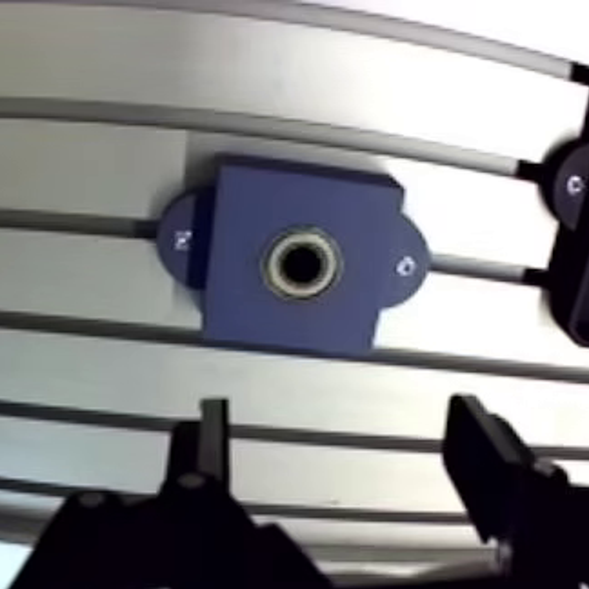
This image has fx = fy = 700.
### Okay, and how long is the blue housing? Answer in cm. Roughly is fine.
12 cm

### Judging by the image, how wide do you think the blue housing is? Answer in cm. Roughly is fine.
8 cm

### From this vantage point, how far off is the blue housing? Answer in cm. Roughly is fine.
29 cm

